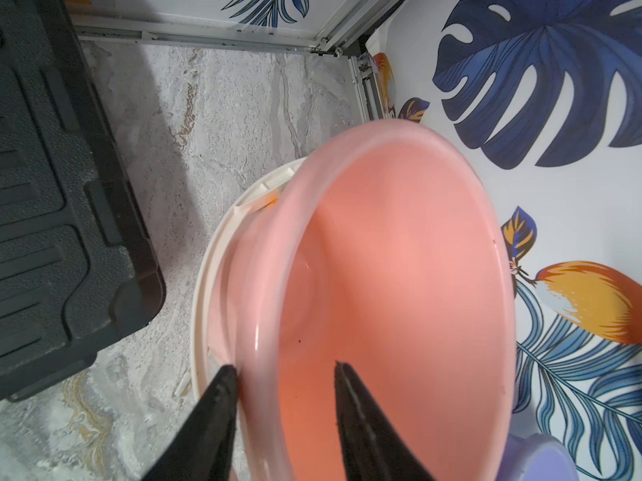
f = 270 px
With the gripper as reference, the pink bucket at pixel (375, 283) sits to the right.
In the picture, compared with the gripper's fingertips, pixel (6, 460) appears lower.
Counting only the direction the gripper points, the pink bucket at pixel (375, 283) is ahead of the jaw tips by 3.5 inches.
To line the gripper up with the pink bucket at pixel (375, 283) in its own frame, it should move 2.4 inches right and 1.1 inches down.
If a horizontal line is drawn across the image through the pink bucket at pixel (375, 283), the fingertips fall below it.
